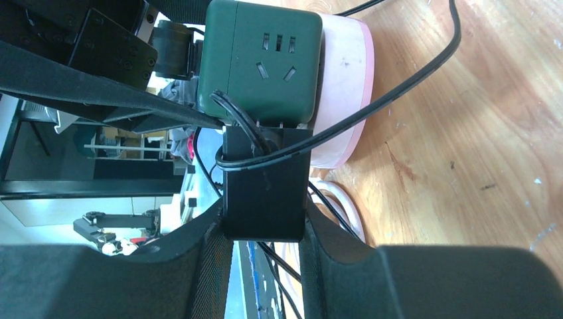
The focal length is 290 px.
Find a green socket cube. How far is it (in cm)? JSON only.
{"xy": [261, 56], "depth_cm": 13.9}
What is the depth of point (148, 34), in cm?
20.1
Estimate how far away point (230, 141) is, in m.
0.115
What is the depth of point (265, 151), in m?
0.112
